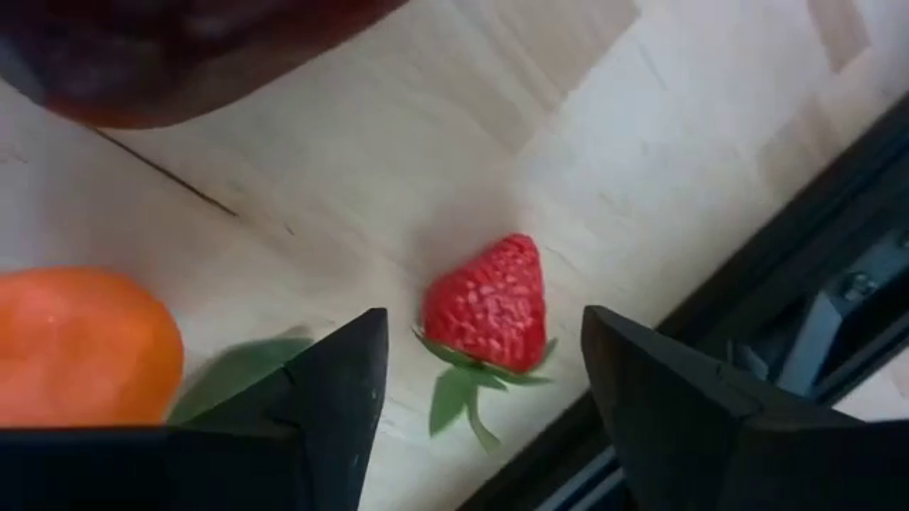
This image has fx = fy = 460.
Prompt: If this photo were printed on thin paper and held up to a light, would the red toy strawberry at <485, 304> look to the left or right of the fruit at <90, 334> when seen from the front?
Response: Right.

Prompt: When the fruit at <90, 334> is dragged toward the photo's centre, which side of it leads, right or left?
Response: Right.

